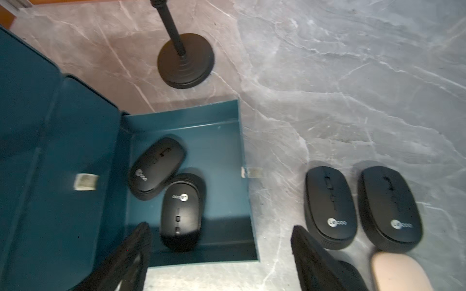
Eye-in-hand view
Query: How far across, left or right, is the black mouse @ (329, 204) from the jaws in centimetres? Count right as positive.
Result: 13
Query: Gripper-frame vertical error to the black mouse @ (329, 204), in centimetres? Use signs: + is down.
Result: 7
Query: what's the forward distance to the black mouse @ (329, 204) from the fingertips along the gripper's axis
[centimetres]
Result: 9
